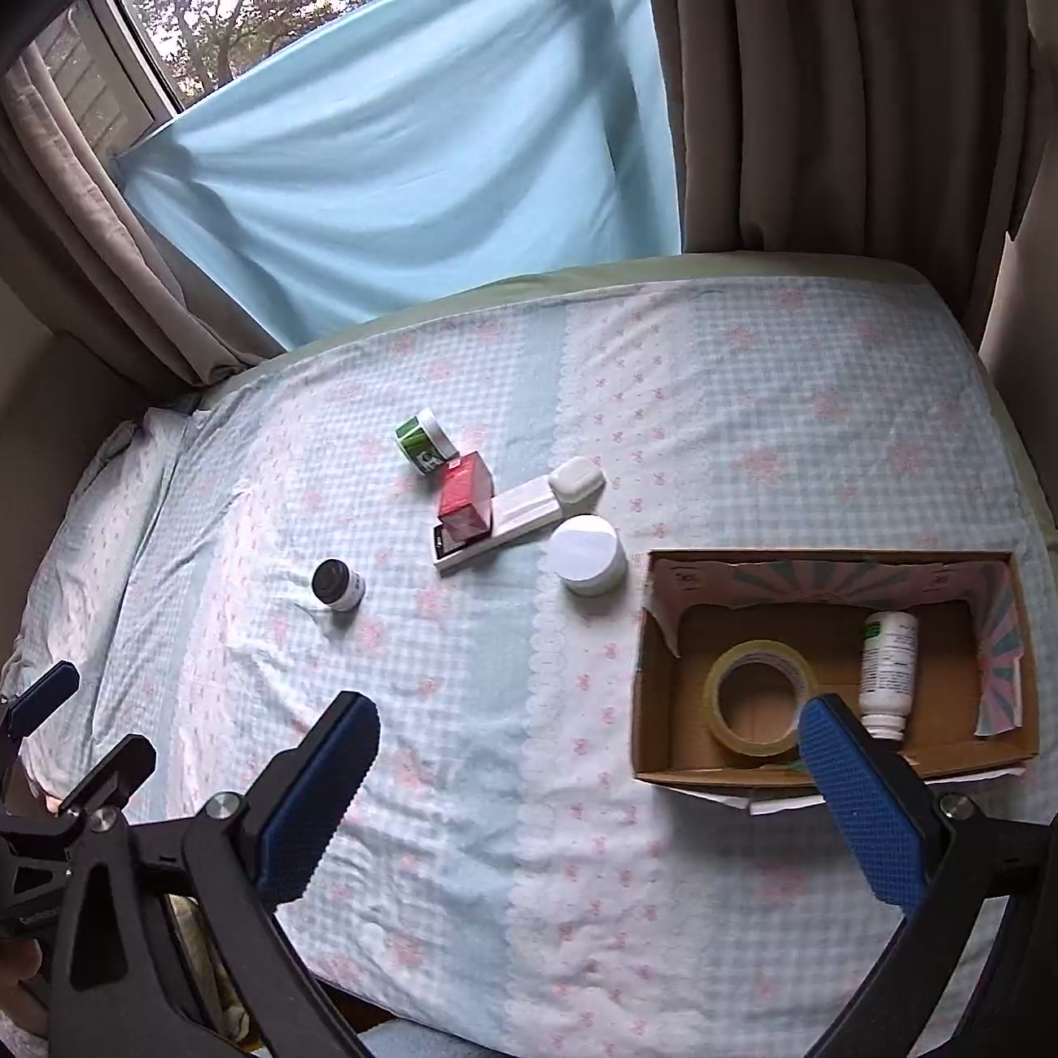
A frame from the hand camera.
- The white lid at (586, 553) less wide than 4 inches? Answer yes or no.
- yes
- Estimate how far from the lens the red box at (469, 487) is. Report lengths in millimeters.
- 513 millimeters from the camera.
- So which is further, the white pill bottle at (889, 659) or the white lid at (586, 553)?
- The white lid is farther.
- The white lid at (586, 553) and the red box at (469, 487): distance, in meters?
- Roughly 0.147 meters in a straight line.
